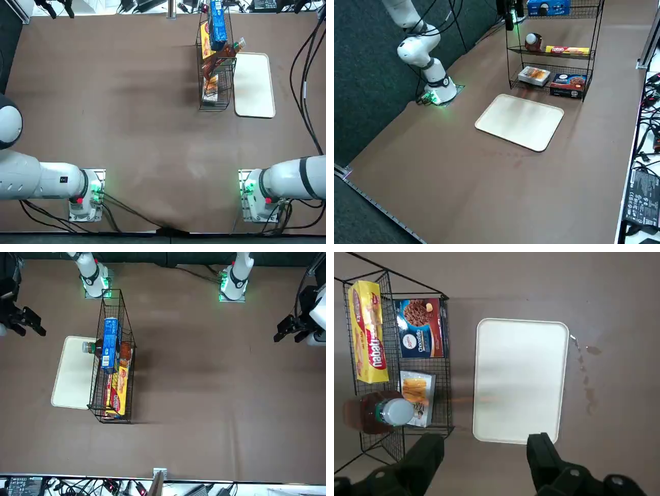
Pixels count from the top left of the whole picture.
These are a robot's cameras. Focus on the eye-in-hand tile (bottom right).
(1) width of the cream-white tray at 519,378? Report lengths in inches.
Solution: 10.8 inches.
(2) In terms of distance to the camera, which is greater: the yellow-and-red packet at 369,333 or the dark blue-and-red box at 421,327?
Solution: The dark blue-and-red box.
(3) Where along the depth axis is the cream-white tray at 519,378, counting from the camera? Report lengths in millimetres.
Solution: 600 millimetres.
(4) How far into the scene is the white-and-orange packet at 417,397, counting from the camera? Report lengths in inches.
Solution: 22.4 inches.
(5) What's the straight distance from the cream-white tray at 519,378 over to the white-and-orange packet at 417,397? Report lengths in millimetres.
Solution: 304 millimetres.
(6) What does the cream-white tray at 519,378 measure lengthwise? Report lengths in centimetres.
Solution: 38.5 centimetres.
